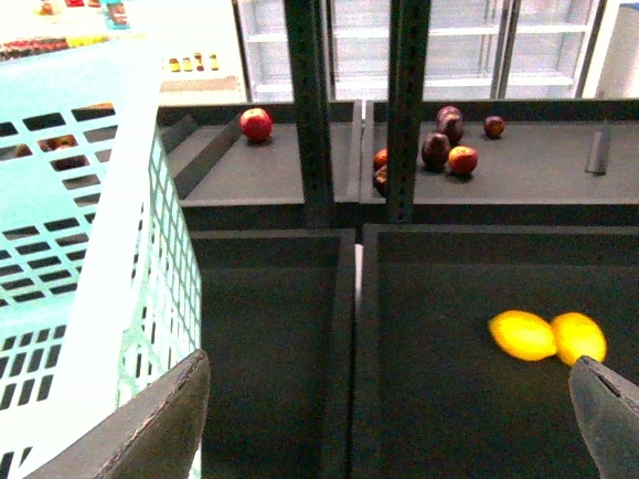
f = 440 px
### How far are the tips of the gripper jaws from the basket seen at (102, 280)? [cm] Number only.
12.6

